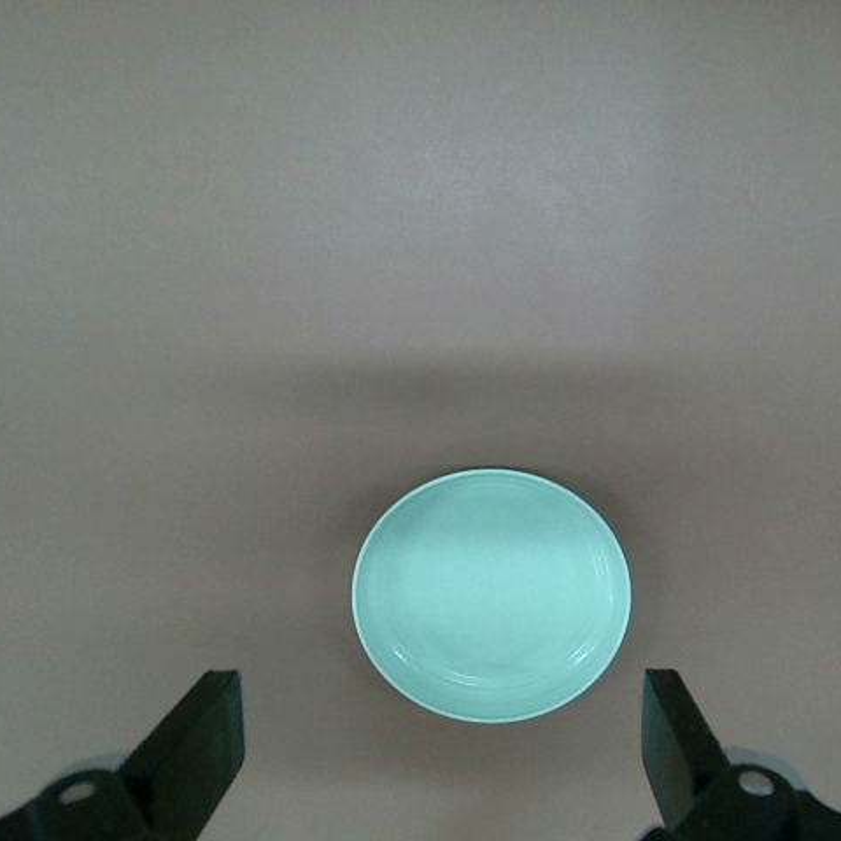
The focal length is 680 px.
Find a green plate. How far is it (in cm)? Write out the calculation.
Location: (491, 579)
Edge pixels: (397, 502), (584, 689)
Size in the image = sqrt((584 - 397)**2 + (689 - 502)**2) = 264 px
Actual size ~ 19.4 cm
Depth = focal length * actual size / size in the image = 680 * 19.4 / 264 = 50.0 cm
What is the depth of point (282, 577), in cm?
50.7
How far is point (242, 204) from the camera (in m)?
0.446
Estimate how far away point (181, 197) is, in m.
0.445
